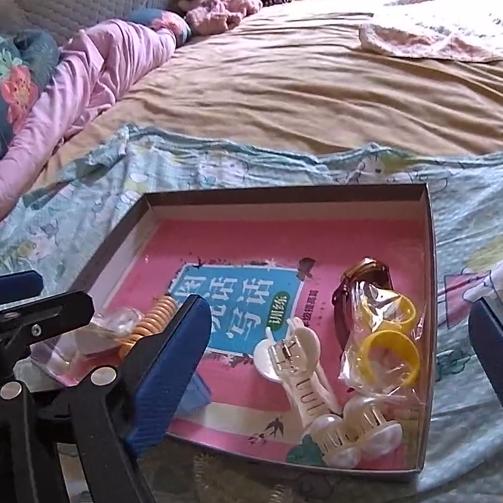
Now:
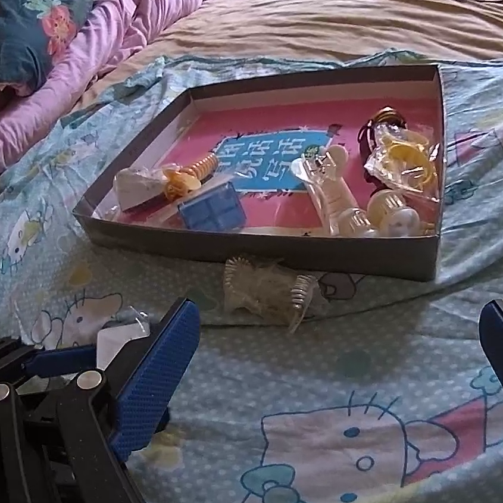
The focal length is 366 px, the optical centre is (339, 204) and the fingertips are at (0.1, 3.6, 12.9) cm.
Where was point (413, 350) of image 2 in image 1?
out of view
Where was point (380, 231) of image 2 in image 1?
[357, 450]
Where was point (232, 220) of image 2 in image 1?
[195, 402]
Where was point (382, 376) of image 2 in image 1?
out of view
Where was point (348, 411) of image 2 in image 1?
out of view
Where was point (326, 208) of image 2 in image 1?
[297, 403]
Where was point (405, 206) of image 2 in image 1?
[386, 423]
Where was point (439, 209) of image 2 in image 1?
[425, 412]
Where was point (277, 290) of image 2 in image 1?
[251, 494]
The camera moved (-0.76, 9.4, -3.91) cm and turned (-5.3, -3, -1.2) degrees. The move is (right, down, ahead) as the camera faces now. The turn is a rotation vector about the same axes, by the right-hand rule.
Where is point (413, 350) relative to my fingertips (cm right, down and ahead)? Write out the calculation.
In image 1: out of view, so can't triangulate
Depth by eye ≈ 17.5 cm
Right of the camera ≈ 3.8 cm
Down from the camera ≈ 7.5 cm
Offset = (right, down, depth) - fingertips = (3.8, 7.5, 17.5) - (0.1, 3.6, 12.9) = (3.7, 3.9, 4.6) cm
If I closed now, would that point be between the fingertips? no
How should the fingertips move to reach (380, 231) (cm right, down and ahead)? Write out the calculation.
In image 1: (357, 450)
Lens distortion: too large to triangulate
Depth by eye ≈ 20.5 cm
Right of the camera = (x - centre x) × depth / focal length = (380 - 339) × 20.5 / 366 = 2.3 cm
Down from the camera = (y - centre y) × depth / focal length = (231 - 204) × 20.5 / 366 = 1.5 cm
Offset = (right, down, depth) - fingertips = (2.3, 1.5, 20.5) - (0.1, 3.6, 12.9) = (2.2, -2.1, 7.6) cm
If I closed now, would that point be between the fingertips? no
